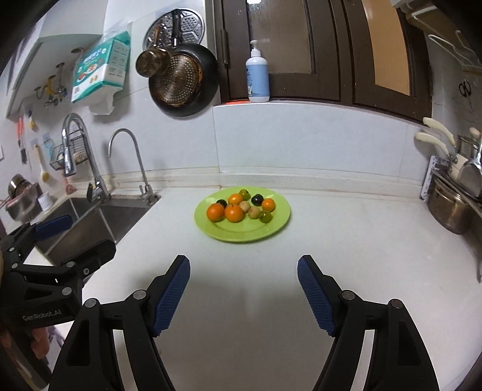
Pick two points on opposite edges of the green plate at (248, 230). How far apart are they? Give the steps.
True span: about 21.6 cm
Edge pixels: (194, 216), (290, 212)
Span in the image = sqrt((290 - 194)^2 + (216 - 212)^2) = 96 px
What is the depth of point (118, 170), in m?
0.637
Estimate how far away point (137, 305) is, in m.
0.064
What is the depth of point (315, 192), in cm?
50.4
